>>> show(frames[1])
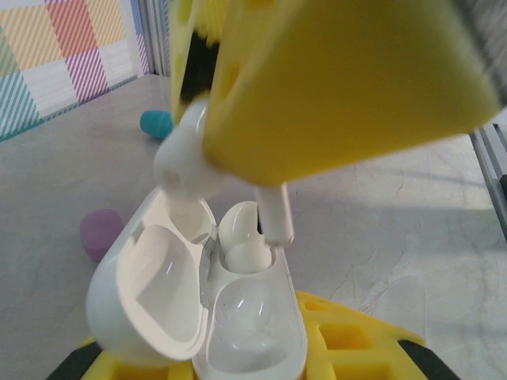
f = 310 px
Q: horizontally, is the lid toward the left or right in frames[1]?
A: left
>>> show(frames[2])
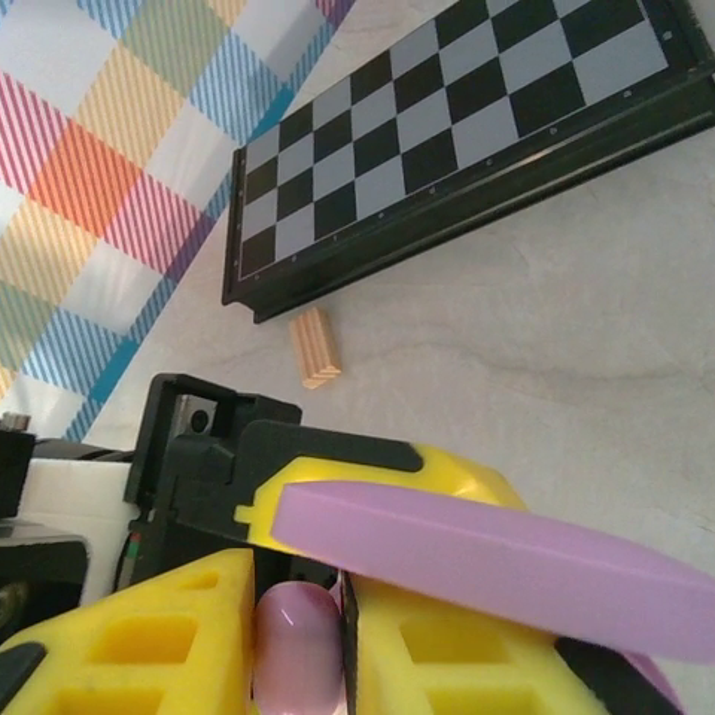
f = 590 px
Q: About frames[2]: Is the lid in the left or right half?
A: right
